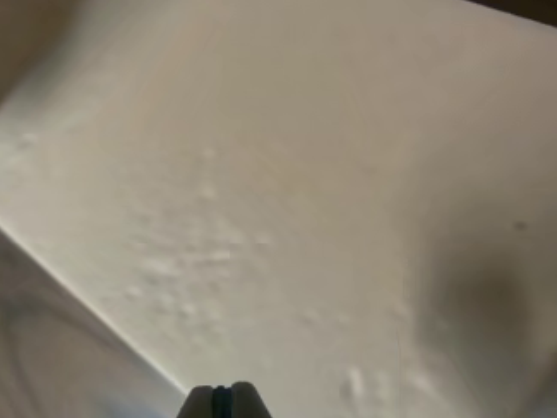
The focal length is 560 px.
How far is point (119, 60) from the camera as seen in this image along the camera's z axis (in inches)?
8.15

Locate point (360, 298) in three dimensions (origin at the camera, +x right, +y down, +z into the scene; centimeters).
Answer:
(2.3, 2.5, 15.8)

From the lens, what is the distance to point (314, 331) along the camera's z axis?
16.1 cm

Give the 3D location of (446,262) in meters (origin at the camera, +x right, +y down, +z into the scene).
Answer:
(0.044, 0.014, 0.151)

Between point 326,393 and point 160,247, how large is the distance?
7.2 centimetres

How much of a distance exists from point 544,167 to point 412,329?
0.053 metres

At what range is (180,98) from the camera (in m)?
0.193

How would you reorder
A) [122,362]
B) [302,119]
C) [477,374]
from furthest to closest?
[122,362] > [302,119] > [477,374]

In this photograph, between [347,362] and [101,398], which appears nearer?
[347,362]

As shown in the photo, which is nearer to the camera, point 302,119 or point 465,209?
point 465,209

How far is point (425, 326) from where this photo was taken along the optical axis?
0.493 feet

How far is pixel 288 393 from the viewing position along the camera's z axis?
16.1 cm

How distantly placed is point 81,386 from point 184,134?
0.210 meters

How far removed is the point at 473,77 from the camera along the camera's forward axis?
0.156 metres

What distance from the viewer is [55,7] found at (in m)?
0.378

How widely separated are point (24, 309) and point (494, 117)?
315 mm

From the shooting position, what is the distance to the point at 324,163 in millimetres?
168

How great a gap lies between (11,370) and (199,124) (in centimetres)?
26.1

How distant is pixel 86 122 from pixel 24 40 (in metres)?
0.227

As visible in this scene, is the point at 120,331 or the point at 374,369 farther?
the point at 120,331

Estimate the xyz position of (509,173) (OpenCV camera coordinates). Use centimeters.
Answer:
(5.9, -0.9, 14.9)

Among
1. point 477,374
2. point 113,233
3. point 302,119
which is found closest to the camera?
point 477,374

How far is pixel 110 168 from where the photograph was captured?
200 mm
